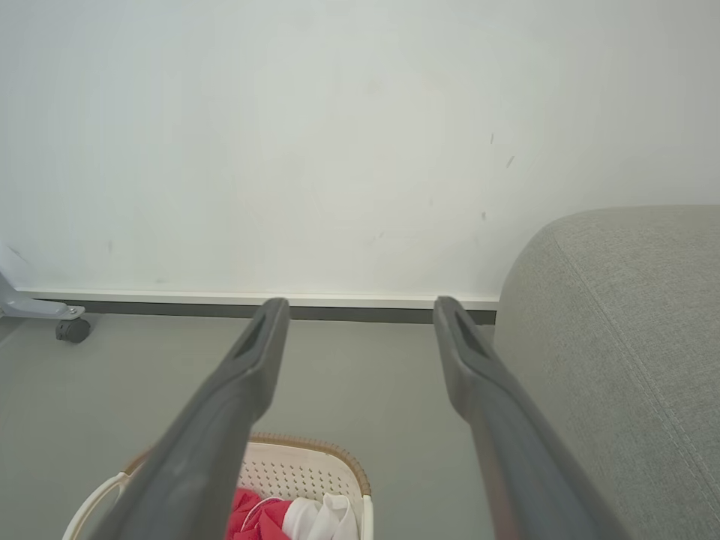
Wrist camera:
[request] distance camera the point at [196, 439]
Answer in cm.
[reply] The point at [196, 439] lies at roughly 6.7 centimetres from the camera.
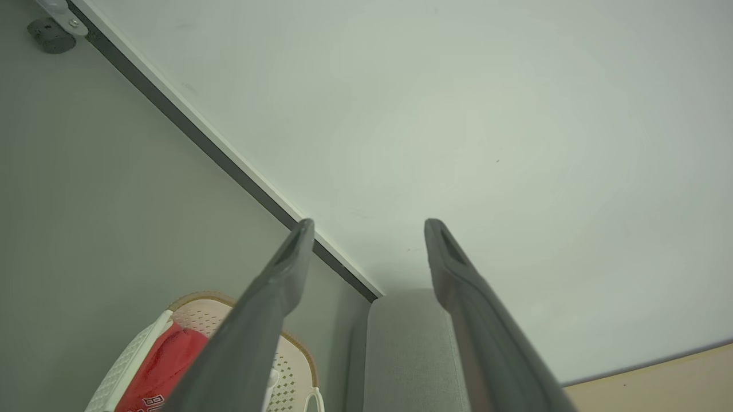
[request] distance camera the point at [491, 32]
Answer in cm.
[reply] The point at [491, 32] lies at roughly 50.4 centimetres from the camera.
